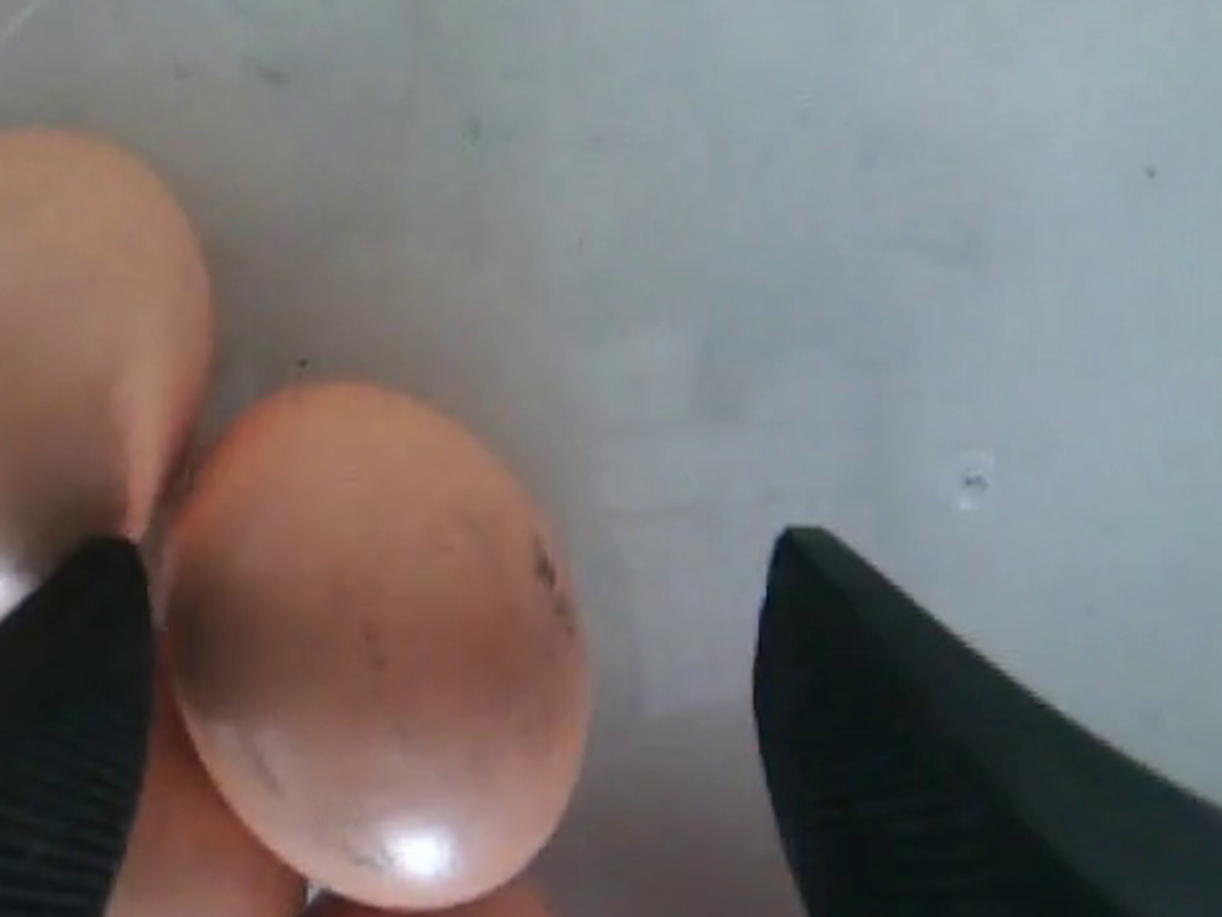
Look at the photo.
The width across the brown egg at pixel (381, 674) works out to 0.040 meters.
From the viewpoint of this photo, the brown egg at pixel (381, 674) is 0.116 meters away.
